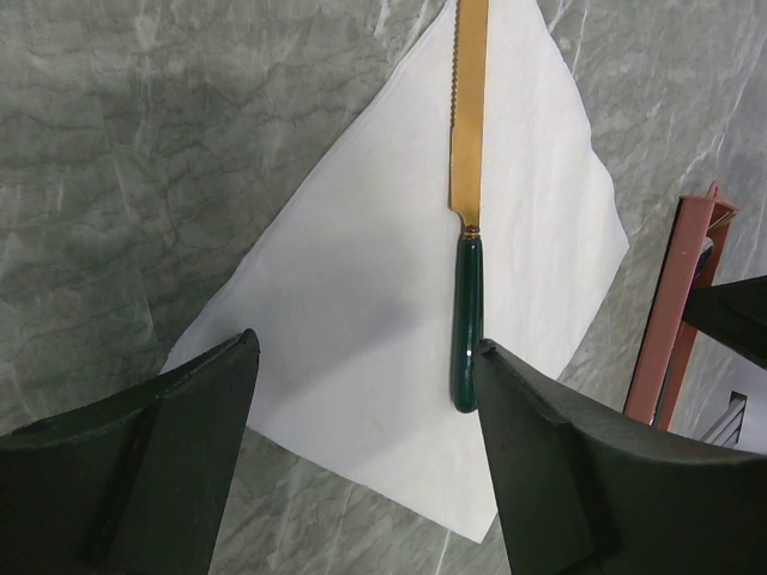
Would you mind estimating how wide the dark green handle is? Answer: 13 mm.
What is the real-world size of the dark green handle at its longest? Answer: 85 mm.
